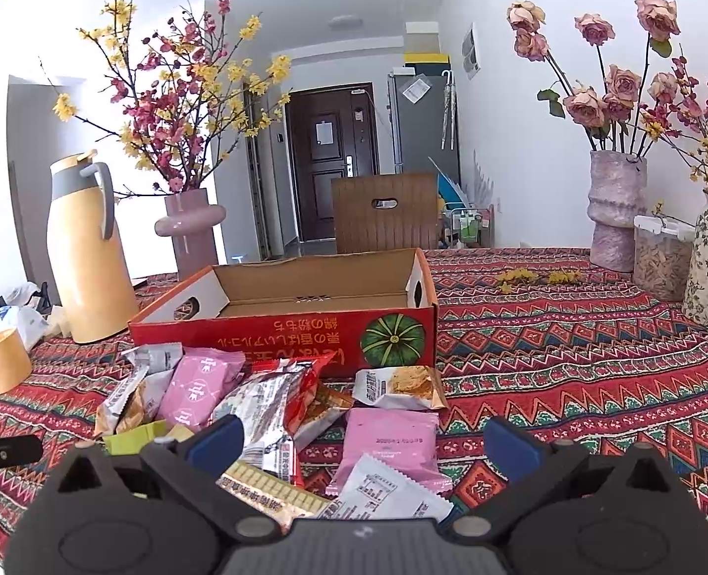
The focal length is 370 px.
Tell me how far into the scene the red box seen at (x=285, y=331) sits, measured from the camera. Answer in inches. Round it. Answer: 13 in or so.
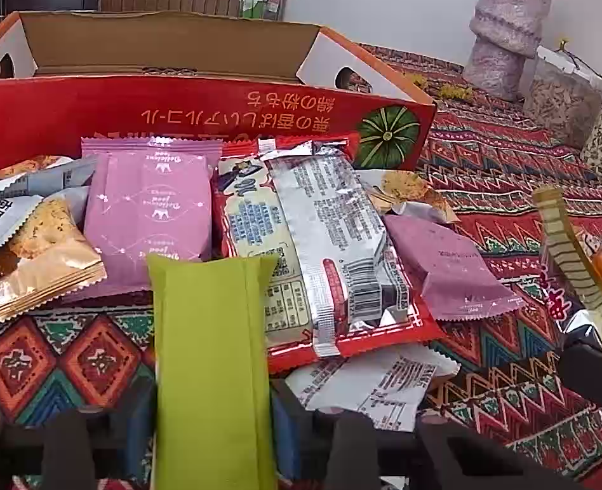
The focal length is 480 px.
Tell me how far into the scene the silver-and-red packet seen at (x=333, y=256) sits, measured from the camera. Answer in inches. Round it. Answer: 8 in or so.
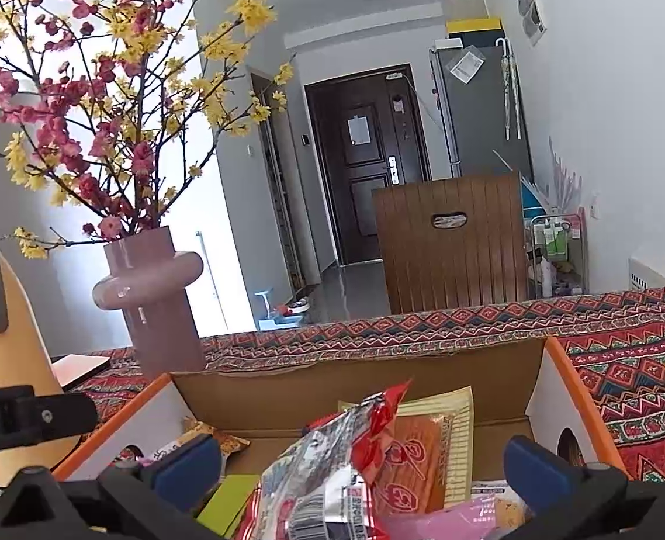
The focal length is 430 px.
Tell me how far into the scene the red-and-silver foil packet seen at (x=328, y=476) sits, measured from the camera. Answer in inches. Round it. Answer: 7 in or so.
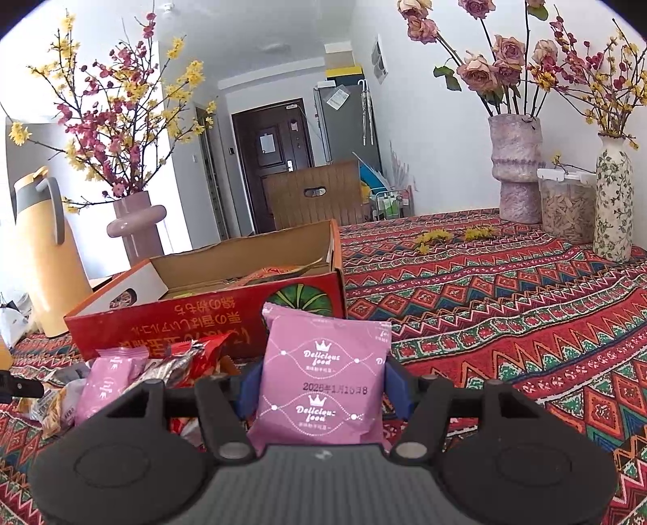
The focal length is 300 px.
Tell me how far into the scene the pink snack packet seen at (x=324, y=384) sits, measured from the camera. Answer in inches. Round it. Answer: 4 in or so.
